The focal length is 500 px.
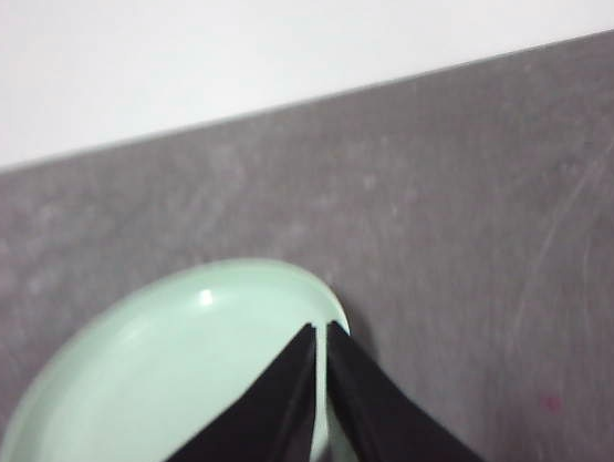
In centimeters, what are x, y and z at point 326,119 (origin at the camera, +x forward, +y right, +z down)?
(62.9, 2.5, -14.2)

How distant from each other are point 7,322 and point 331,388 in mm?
419

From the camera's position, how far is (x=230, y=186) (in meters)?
0.541

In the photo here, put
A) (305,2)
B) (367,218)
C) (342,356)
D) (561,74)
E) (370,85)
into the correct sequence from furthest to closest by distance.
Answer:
(370,85) > (305,2) > (561,74) > (367,218) > (342,356)

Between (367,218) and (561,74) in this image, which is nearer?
(367,218)

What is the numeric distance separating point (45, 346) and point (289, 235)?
0.205 metres

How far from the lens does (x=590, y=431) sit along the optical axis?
0.719 ft

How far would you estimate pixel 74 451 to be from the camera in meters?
0.288

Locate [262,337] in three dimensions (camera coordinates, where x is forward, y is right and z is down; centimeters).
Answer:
(32.9, -2.9, 7.0)

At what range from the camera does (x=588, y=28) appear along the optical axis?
613 millimetres

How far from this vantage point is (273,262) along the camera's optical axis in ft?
1.308

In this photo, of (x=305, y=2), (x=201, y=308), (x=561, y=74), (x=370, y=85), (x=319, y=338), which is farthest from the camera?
(x=370, y=85)

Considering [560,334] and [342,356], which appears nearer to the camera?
[342,356]

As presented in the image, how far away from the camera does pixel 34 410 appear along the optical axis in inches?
11.88

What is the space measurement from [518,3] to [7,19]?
676 millimetres

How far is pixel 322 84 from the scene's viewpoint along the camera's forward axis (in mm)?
689

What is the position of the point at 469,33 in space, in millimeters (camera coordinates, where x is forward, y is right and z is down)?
(633, 209, -253)

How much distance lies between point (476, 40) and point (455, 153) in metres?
0.258

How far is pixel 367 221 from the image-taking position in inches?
16.11

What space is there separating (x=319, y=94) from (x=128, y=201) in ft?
0.973

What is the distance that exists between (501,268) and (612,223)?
8.1cm

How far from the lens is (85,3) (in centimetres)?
66.5

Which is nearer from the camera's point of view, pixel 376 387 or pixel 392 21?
pixel 376 387
